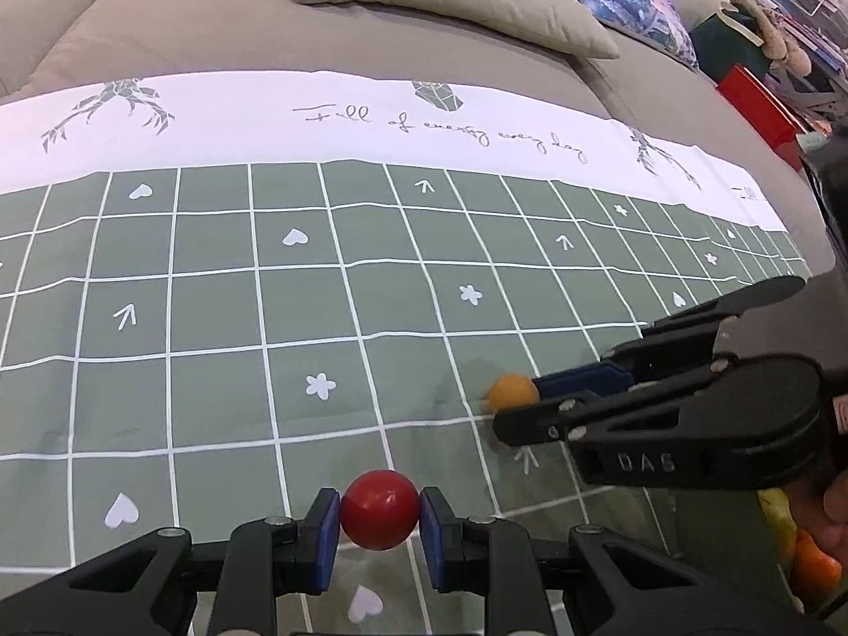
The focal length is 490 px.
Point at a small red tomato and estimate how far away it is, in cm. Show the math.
Pixel: (380, 503)
Endpoints: (379, 470), (379, 550)
Apparent size = 550 − 470 = 80 px
Real size ≈ 2.5 cm
Distance from the camera = focal length × real size ÷ apparent size = 490 × 2.5 ÷ 80 = 15.3 cm
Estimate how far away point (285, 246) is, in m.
0.267
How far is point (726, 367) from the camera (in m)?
0.134
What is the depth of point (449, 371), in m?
0.250
